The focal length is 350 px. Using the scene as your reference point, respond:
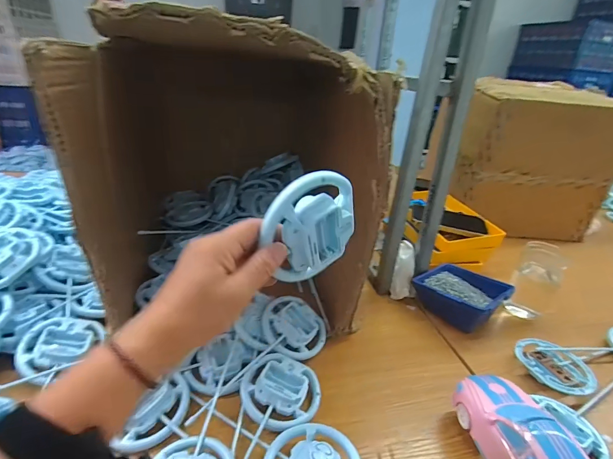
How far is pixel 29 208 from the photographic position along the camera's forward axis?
697 mm

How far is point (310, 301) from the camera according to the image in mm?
663

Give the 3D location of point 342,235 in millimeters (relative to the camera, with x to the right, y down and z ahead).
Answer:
(33, 6, 315)

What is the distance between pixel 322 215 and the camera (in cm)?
28.6

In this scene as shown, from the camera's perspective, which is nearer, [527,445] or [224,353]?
[527,445]

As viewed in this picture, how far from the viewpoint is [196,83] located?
743 millimetres

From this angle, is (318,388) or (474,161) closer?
(318,388)

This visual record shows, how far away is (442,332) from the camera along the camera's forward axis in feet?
1.990

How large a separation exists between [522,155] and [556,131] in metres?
0.103

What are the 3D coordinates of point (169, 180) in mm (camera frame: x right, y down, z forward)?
(-328, -118, 836)

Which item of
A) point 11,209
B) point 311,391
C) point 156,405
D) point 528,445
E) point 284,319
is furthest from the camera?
point 11,209

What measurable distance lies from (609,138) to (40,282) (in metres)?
1.148

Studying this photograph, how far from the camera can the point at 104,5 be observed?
32.0 cm

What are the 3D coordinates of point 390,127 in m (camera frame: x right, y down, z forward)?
(0.104, -0.127, 0.431)

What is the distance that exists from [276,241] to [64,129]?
0.266m

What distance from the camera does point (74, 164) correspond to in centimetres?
38.6

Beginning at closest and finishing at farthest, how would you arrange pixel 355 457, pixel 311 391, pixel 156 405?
pixel 355 457, pixel 156 405, pixel 311 391

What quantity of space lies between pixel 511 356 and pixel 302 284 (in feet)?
1.208

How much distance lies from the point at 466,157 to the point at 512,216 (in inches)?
11.88

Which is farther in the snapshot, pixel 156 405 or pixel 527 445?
pixel 156 405

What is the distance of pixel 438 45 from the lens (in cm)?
49.8

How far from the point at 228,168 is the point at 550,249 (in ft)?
2.265

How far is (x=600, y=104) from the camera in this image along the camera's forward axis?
736 mm
